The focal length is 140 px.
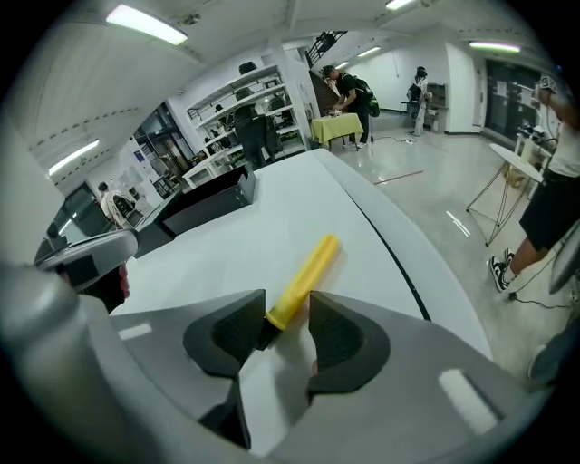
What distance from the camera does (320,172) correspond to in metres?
0.26

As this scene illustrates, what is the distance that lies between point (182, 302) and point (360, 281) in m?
0.23

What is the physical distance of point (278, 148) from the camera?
6.683 feet

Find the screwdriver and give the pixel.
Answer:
[304,279]

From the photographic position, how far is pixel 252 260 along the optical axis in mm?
165

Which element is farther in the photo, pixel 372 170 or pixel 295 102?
pixel 295 102

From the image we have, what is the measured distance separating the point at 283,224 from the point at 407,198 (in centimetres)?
156.5

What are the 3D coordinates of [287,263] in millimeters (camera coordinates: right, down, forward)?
(-1, 41, 148)

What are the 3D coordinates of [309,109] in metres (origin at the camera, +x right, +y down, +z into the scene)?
(0.762, -4.341, 4.118)

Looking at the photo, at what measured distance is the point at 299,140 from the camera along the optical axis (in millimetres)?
2940

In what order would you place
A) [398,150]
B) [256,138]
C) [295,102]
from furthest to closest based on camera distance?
[295,102] → [398,150] → [256,138]

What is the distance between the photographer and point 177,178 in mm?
4242

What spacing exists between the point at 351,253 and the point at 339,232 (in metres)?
0.03

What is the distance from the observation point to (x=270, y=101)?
208.2 centimetres

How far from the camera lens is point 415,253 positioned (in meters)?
0.10

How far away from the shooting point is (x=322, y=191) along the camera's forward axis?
0.21 m

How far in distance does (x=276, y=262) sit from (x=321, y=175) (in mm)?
189

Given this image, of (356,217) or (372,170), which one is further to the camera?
(372,170)
